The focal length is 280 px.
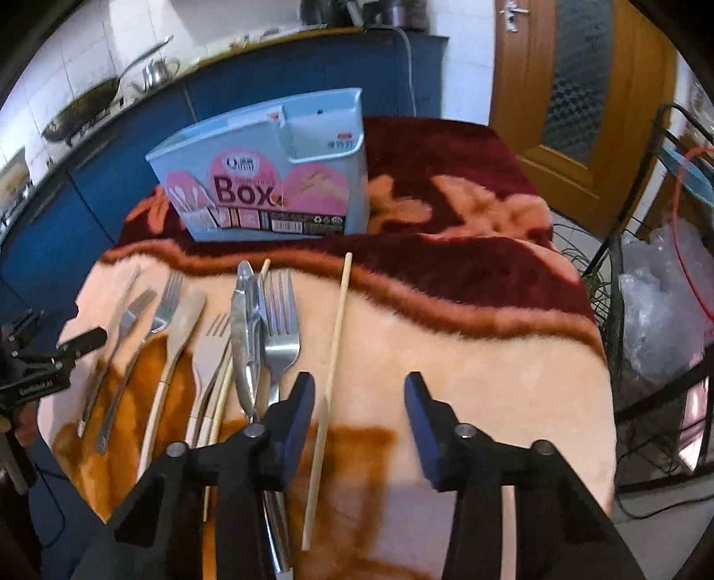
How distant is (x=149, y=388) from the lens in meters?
0.156

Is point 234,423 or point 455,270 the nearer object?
point 234,423

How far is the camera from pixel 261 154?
0.158 meters

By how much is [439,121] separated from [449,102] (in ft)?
3.861

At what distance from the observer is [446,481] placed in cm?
6.3

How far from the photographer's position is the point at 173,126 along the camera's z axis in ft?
1.585

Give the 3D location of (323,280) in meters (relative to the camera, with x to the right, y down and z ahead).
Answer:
(-0.024, -0.021, 0.191)

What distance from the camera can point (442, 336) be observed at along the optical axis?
0.520ft

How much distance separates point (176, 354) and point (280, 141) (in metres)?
0.164

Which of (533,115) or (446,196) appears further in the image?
(533,115)

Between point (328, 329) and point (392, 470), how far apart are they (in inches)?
3.59

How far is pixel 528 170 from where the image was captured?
40.40 inches

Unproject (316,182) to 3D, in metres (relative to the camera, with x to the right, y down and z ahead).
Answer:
(-0.030, -0.090, 0.178)

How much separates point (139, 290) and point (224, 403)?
0.572 ft

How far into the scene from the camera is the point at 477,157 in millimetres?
281

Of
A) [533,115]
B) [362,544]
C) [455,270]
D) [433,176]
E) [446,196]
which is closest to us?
[362,544]

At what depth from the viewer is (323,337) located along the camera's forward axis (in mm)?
166

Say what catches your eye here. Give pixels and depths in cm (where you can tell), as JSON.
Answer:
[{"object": "wok", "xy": [82, 111]}, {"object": "wooden chopstick", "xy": [332, 370], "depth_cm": 15.3}, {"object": "steel fork", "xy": [278, 329], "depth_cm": 16.8}, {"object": "wooden door", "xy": [580, 89]}]
